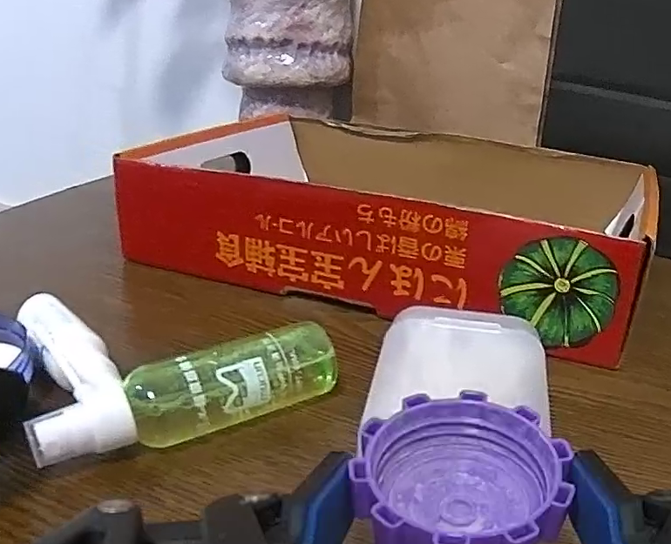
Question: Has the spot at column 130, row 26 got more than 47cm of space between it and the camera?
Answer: yep

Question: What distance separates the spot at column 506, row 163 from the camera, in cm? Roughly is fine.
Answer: 52cm

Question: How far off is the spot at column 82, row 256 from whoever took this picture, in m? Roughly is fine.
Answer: 0.44m

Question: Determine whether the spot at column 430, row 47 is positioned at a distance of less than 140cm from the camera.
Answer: yep

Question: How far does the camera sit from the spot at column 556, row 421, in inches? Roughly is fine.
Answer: 10in

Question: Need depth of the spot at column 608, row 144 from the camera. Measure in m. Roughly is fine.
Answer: 0.48m

